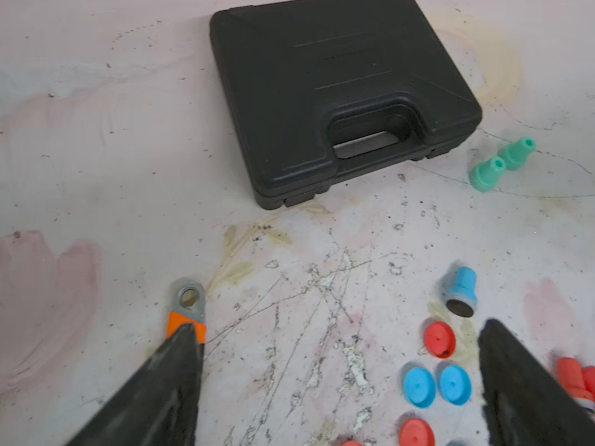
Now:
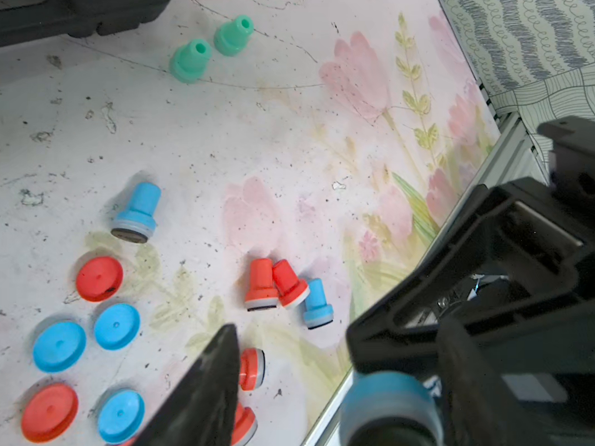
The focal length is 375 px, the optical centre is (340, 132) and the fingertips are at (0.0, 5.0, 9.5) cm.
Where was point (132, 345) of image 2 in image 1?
[466, 407]
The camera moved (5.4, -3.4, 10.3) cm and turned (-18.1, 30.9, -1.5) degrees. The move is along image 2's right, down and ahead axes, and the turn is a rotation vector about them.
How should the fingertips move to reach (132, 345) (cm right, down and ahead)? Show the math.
Same point in image 1: (466, 407)
Lens distortion: small
With the camera's turn undone = (466, 407) rotated by (18.1, -30.9, 1.5) degrees = (249, 250)
Parallax in x = 249 − 132 = 117 px
Pixels from centre = 249 − 340 = -91 px
Depth = (focal length × move right − pixels from centre × move ahead) / parallax = (375 × 5.4 − (-91) × 10.3) / 117 = (2025 − (-937.3)) / 117 = 2962.3 / 117 = 25.3 cm
Right of the camera ≈ -14.0 cm
Down from the camera ≈ 13.5 cm
Offset = (right, down, depth) − fingertips = (-14.0, 13.5, 25.3) − (0.0, 5.0, 9.5) = (-14.0, 8.5, 15.8) cm
Between the fingers? no
